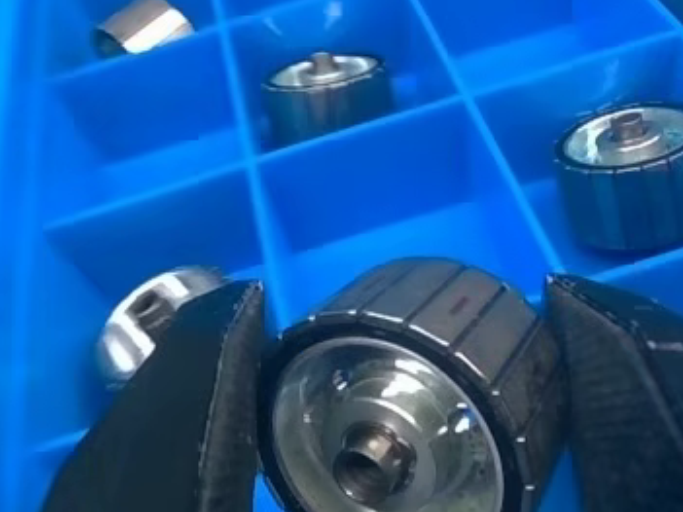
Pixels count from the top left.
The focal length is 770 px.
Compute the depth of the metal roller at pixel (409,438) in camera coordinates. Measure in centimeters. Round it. 9
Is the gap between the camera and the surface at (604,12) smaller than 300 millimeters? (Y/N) Y
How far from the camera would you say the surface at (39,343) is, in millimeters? 153
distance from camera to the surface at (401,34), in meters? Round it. 0.22
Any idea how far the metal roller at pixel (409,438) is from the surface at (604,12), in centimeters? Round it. 16
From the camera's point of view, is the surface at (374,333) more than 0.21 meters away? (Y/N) N
